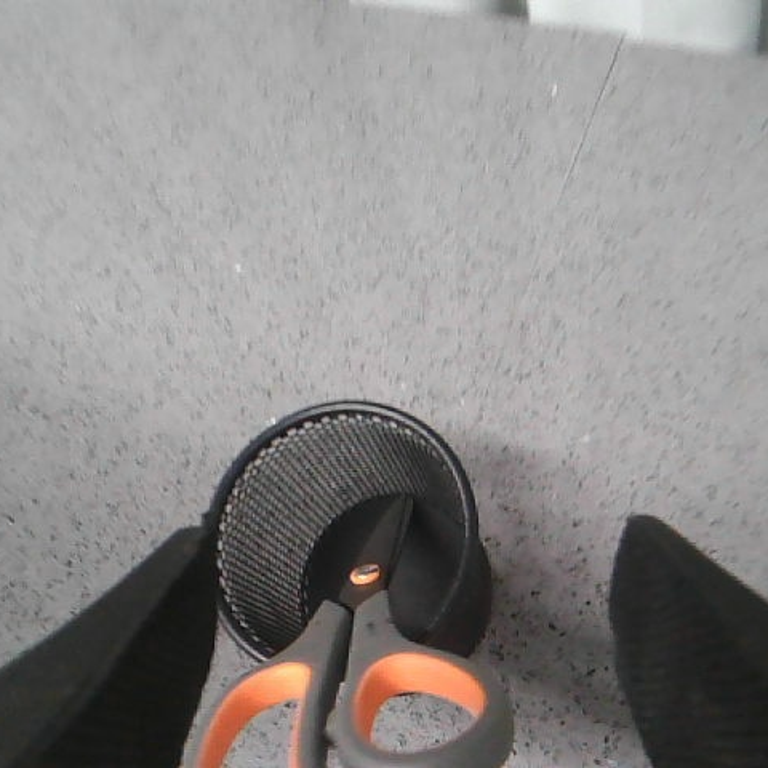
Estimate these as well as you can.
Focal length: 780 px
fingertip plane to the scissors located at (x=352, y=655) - 1.9 inches
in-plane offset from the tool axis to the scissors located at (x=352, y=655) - 0.6 inches left, 2.2 inches down
